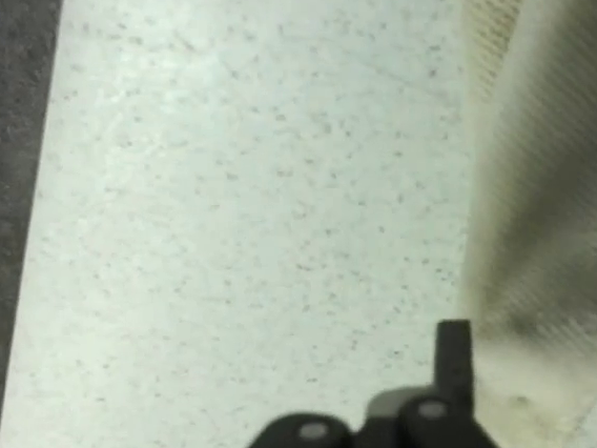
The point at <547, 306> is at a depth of 17 centimetres.
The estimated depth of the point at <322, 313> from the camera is 24 centimetres.
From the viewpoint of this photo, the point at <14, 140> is 138 centimetres away.
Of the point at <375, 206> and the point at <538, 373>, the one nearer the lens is the point at <538, 373>.
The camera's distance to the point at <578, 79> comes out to 15 centimetres.
